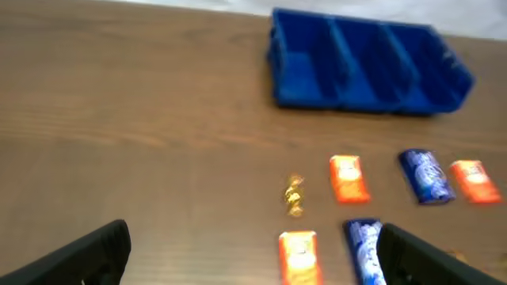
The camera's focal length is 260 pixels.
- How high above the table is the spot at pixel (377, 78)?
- Its height is 29 millimetres.
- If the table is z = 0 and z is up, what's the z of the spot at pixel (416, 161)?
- It's 24 millimetres up.
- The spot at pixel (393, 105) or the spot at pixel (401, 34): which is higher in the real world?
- It's the spot at pixel (401, 34).
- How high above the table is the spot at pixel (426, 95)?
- Its height is 17 millimetres.
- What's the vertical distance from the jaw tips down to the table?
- The tips are 189 millimetres up.
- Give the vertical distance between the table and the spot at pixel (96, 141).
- It's 0 millimetres up.
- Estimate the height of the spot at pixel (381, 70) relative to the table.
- It's 45 millimetres up.
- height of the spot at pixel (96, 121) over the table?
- It's 0 millimetres up.
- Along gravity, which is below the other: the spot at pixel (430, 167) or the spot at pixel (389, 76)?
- It's the spot at pixel (430, 167).
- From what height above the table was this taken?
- It's 287 millimetres up.
